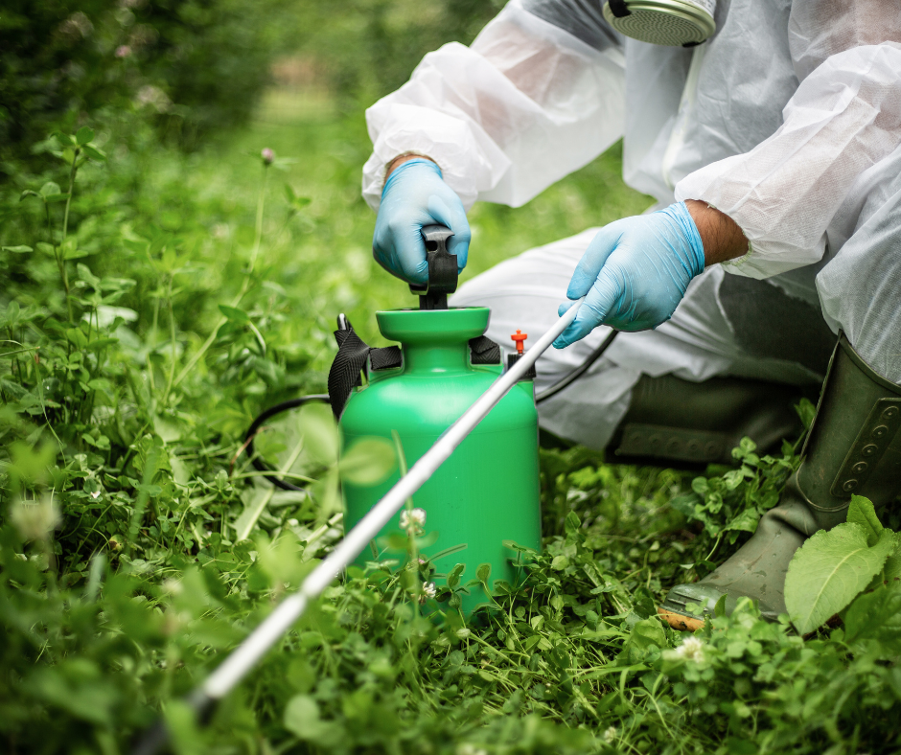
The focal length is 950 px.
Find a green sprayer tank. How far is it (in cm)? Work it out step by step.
Location: (475, 466)
Edges: (406, 310), (487, 598)
Size in the image = √((487 − 406)² + (598 − 310)²) = 299 px
Actual size ≈ 28.5 cm
Depth = focal length × actual size / size in the image = 950 × 28.5 / 299 = 90.6 cm
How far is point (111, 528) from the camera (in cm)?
93.6
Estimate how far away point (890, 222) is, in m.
0.90
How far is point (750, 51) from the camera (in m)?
1.05
